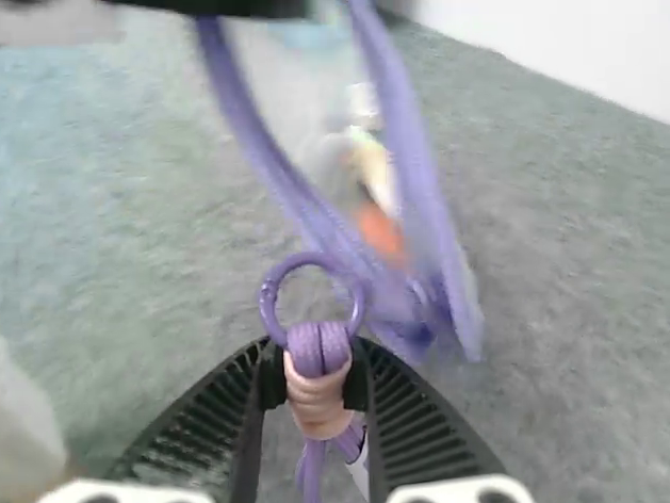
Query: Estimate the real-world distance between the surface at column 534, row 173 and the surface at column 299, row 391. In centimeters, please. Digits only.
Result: 32.2
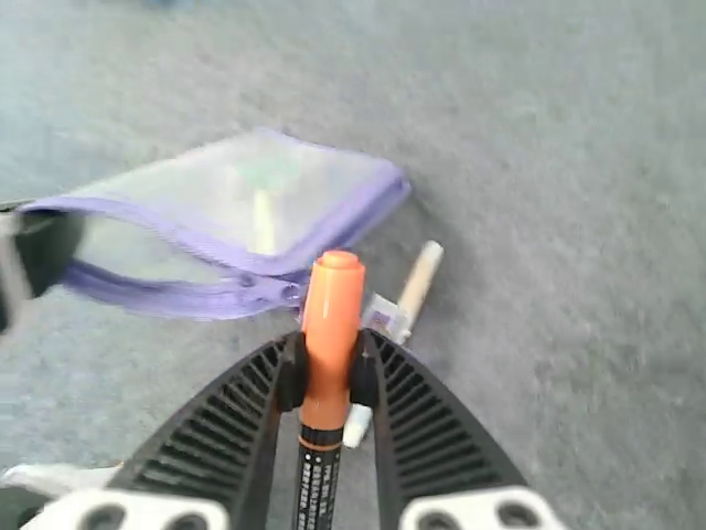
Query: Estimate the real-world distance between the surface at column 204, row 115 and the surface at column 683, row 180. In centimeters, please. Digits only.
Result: 37.2
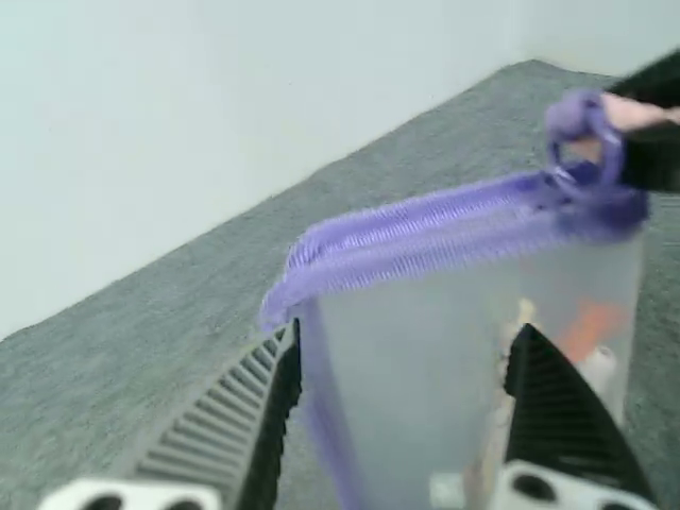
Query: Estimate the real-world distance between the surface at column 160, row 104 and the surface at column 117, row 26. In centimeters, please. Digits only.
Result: 8.2
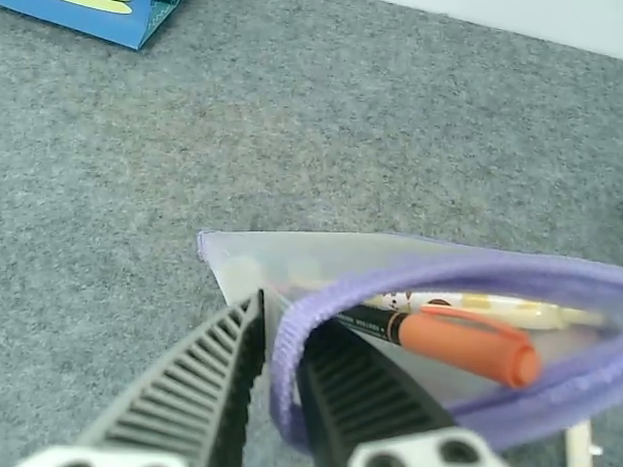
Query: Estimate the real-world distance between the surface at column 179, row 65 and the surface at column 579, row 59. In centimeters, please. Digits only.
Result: 36.1
